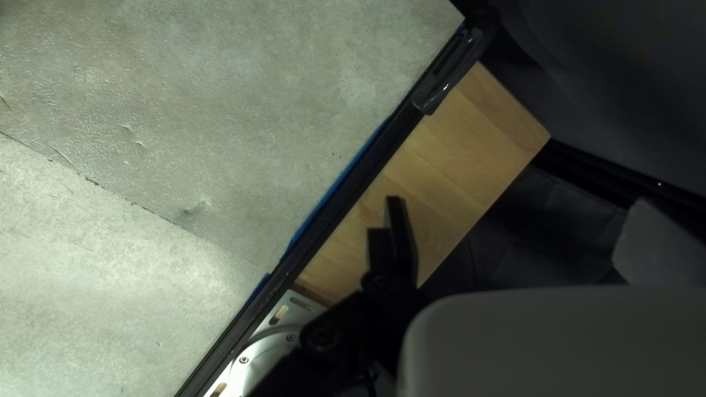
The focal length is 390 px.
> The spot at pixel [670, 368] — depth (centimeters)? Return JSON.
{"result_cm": 6.5}
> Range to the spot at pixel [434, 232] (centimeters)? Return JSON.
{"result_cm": 42.5}
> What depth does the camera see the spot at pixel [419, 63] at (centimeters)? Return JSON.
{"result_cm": 35.2}
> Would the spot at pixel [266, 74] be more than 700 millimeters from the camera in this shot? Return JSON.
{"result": false}
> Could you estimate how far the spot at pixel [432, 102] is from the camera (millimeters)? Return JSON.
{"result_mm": 338}
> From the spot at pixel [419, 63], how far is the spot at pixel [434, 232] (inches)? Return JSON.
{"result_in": 7.0}
